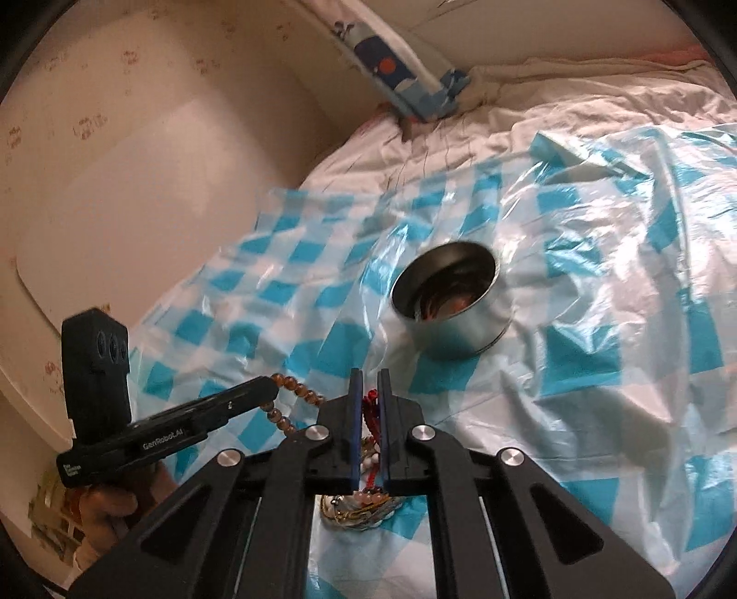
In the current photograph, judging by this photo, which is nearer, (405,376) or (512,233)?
(405,376)

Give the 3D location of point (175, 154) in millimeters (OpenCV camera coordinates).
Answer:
(-605, -481, 626)

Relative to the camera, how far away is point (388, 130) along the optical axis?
723 millimetres

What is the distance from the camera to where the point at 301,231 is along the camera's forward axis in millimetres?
543

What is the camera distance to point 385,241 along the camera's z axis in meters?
0.39

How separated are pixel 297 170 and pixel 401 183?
54.2 cm

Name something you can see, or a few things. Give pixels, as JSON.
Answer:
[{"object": "red cord bracelet", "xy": [371, 417]}]

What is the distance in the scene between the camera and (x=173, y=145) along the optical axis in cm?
61.7

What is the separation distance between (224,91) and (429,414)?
118.5 centimetres

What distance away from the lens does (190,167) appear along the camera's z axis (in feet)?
2.19

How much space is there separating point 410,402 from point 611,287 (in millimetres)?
190

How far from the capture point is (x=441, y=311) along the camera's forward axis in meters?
0.26

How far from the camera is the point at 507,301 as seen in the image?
0.670 feet

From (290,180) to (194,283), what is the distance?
62.6 centimetres

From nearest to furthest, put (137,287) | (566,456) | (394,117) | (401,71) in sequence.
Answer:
(566,456) < (137,287) < (401,71) < (394,117)

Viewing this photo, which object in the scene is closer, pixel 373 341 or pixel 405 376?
pixel 405 376

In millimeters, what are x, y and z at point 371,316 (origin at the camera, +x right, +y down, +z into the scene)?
(1, 7, 290)

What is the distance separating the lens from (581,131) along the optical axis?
316 millimetres
